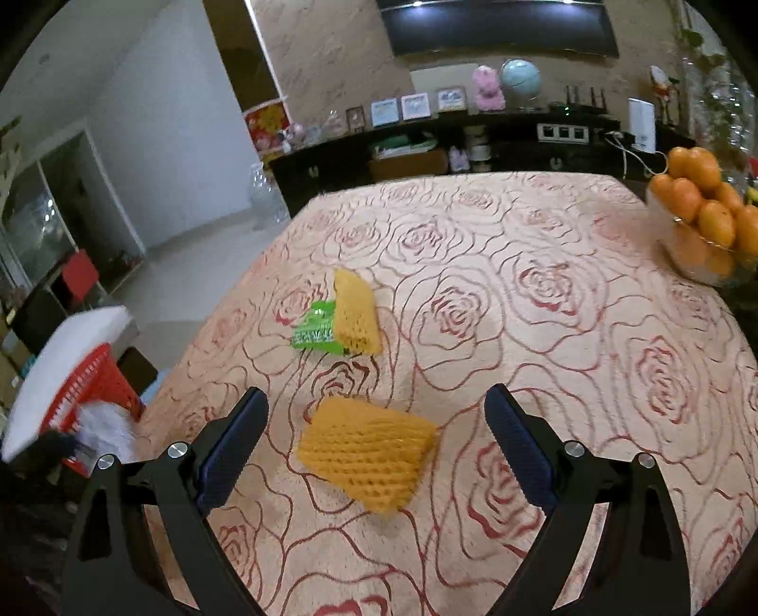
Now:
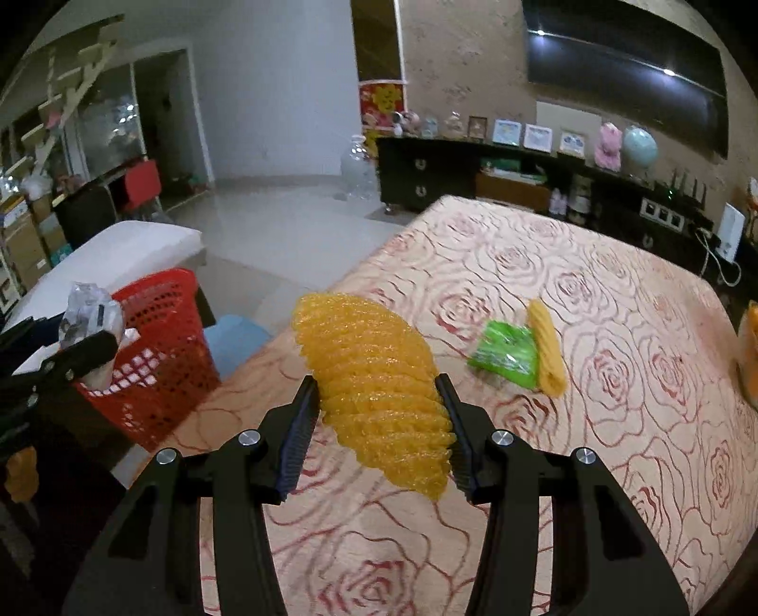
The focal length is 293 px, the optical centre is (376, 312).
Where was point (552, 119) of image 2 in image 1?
[428, 84]
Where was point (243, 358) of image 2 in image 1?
hidden
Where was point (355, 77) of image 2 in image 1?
[238, 110]
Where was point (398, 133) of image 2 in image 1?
[287, 150]
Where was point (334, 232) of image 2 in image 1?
hidden
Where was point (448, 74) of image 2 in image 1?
[320, 76]
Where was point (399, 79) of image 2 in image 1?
[277, 98]
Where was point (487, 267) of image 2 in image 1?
[331, 252]
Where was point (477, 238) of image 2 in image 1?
[330, 228]
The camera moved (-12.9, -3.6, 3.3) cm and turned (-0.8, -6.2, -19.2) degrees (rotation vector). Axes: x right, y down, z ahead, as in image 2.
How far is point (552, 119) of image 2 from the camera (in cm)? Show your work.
Match in image 1: (428, 84)
Lens distortion: too large to triangulate
Estimated depth ≈ 106.7 cm
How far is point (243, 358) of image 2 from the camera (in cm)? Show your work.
Match in image 1: hidden, so can't triangulate
Estimated depth ≈ 40.7 cm
